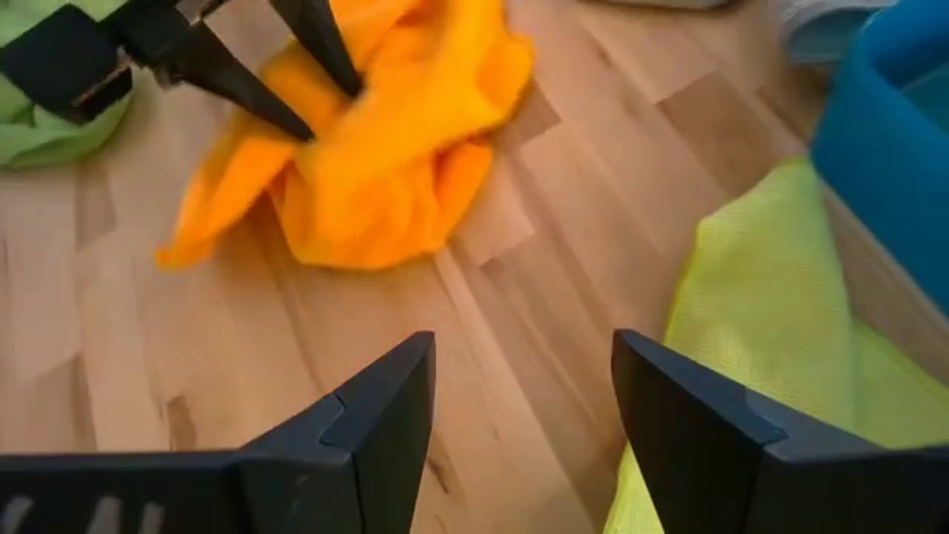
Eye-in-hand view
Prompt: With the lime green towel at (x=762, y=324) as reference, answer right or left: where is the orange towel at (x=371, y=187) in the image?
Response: Left.

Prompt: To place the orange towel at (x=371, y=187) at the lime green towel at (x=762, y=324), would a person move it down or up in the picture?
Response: Down.

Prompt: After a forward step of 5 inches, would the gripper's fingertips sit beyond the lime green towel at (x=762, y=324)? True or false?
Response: True.

